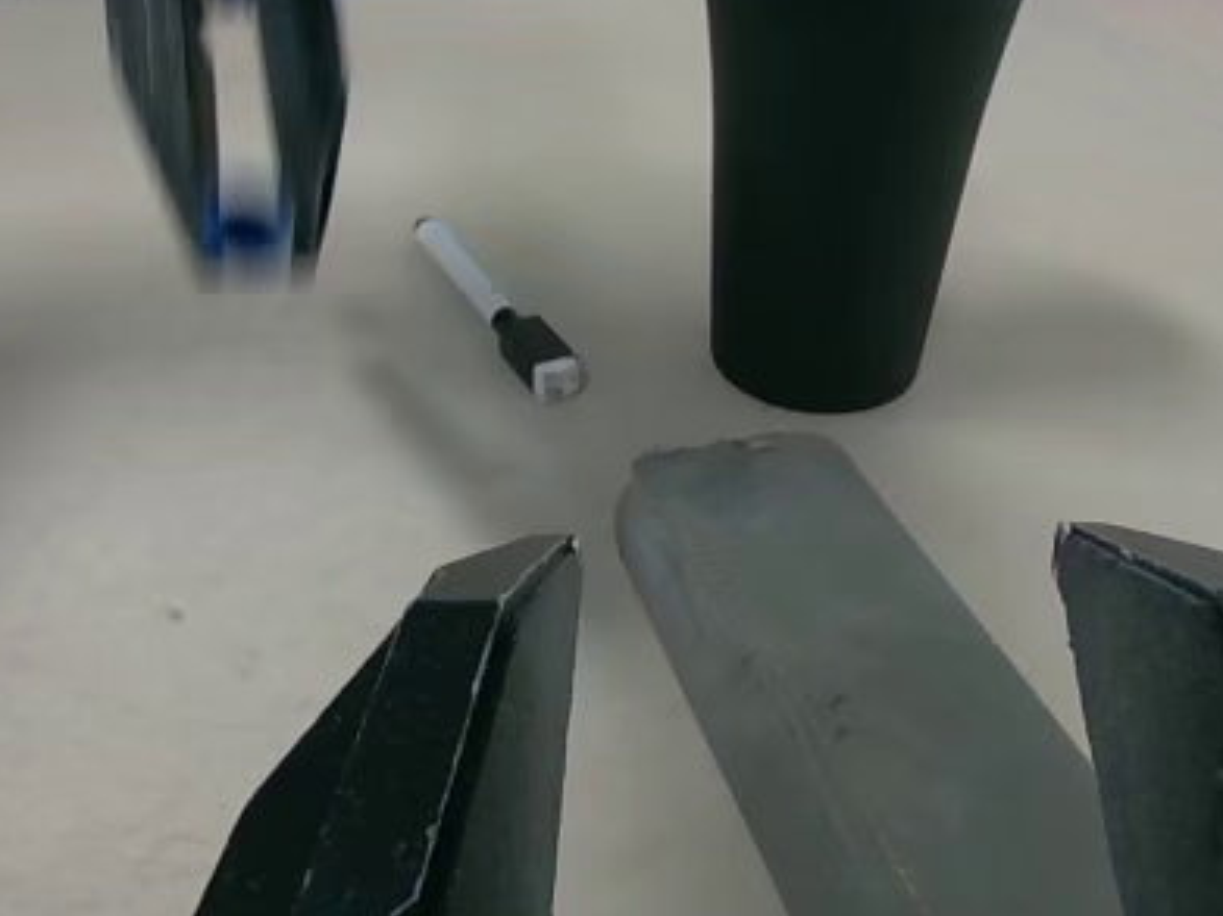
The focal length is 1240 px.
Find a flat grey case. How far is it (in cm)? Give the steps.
Location: (867, 745)
Endpoints: (760, 852), (1052, 716)
Apparent size = sqrt((1052 - 760)^2 + (852 - 716)^2) = 322 px
Physical size ≈ 5.3 cm
Depth = focal length * physical size / apparent size = 1240 * 5.3 / 322 = 20.4 cm
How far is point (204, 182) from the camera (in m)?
0.215
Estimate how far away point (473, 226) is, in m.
0.411
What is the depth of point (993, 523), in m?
0.295
